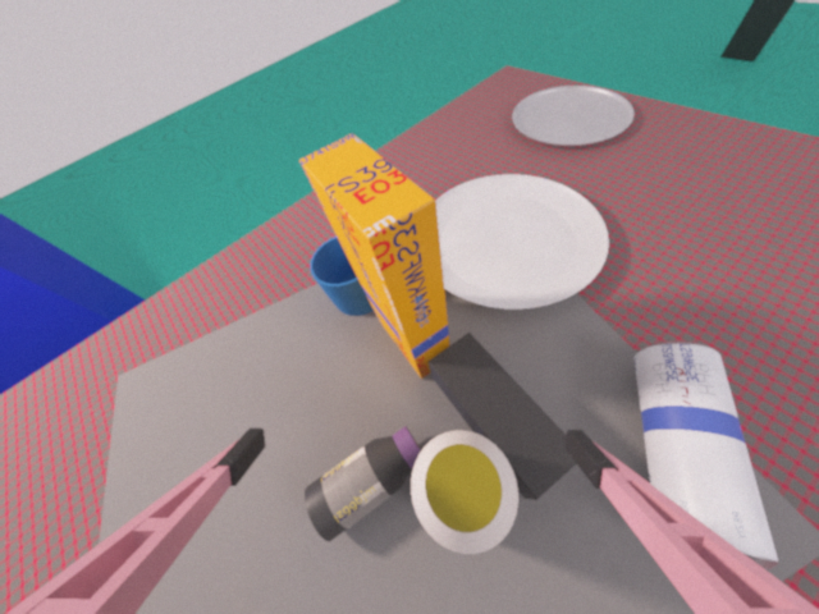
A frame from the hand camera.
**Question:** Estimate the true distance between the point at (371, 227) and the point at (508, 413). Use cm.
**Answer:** about 17.0 cm

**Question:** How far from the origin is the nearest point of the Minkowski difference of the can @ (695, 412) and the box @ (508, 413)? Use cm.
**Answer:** about 4.9 cm

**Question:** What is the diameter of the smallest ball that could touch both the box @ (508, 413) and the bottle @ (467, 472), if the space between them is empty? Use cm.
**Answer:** about 0.7 cm

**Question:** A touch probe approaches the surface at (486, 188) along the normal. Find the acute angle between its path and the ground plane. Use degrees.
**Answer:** about 67°

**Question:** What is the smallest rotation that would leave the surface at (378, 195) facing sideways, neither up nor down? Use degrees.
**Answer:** about 90°

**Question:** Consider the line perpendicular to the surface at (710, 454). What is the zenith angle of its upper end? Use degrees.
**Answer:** about 12°

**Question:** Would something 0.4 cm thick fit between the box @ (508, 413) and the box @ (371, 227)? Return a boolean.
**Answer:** true

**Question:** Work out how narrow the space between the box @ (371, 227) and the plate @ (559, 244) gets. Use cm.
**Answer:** about 3.9 cm

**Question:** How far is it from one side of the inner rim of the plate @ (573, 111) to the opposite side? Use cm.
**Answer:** about 17.1 cm

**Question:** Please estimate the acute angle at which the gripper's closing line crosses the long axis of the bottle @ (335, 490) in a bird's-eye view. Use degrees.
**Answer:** about 33°

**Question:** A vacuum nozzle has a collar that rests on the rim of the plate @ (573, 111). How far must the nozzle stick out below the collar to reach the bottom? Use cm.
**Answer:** about 1.1 cm

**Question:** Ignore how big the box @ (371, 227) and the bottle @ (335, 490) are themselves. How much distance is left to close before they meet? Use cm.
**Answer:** about 4.8 cm

